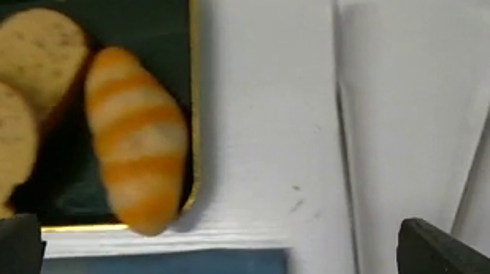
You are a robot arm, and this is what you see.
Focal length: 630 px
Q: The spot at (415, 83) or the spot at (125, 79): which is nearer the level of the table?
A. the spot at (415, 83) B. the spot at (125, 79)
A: A. the spot at (415, 83)
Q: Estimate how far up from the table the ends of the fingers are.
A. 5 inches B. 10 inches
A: B. 10 inches
